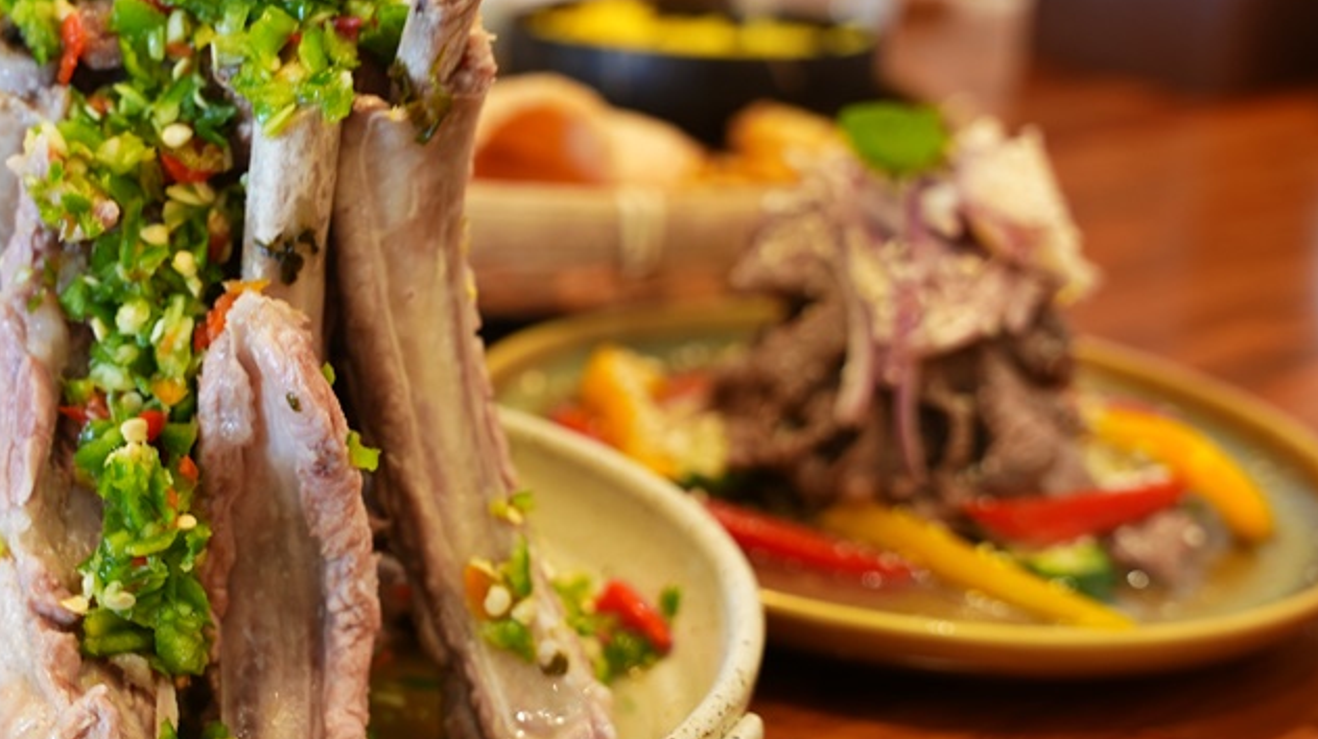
(1) Please tell me the depth of the stacked pork rib as seen from the camera. No need to be exact.
Solution: roughly 52 centimeters
(2) What's the depth to the black bowl located at <700, 74>? No need to be exact.
Solution: roughly 91 centimeters
(3) whats closer to the camera the point at <742, 451> or the green herb garnish located at <168, 132>
Solution: the green herb garnish located at <168, 132>
(4) What's the camera depth reading for the red chili pepper piece located at <1070, 512>? No need to be exact.
Solution: roughly 66 centimeters
(5) Depth reading at the bamboo basket located at <539, 216>? No need to be exact.
Solution: roughly 77 centimeters
